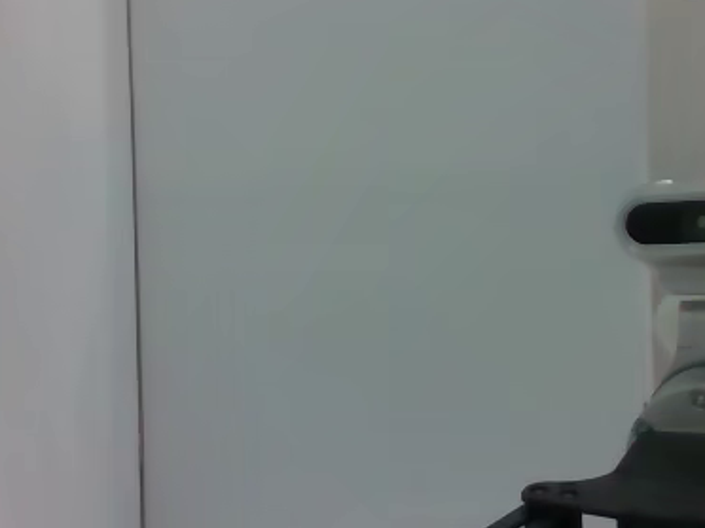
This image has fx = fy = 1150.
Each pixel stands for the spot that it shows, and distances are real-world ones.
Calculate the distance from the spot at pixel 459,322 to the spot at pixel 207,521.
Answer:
10.0 inches
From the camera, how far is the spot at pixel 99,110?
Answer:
34.1 inches
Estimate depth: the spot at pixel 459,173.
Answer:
33.5 inches
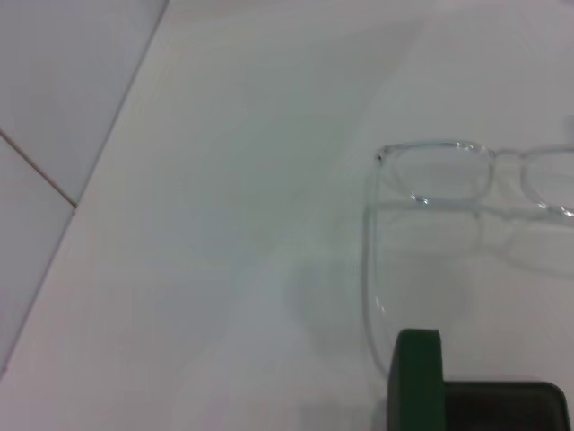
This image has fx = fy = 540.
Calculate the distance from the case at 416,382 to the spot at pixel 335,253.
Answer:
5.8 inches
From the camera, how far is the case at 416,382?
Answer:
8.3 inches
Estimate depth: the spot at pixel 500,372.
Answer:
10.9 inches
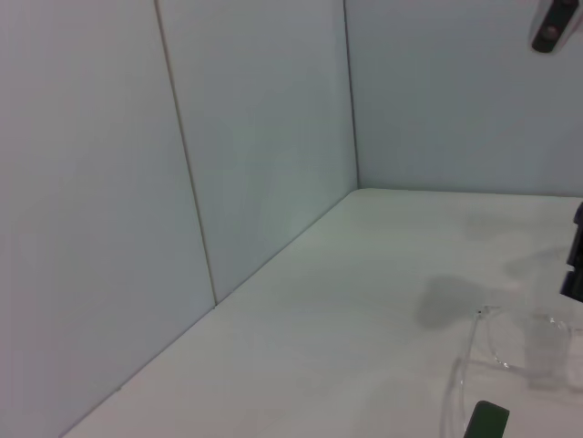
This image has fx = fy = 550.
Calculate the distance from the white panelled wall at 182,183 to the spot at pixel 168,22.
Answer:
5.6 inches
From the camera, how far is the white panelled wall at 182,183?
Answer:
20.4 inches
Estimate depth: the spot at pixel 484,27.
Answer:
28.2 inches
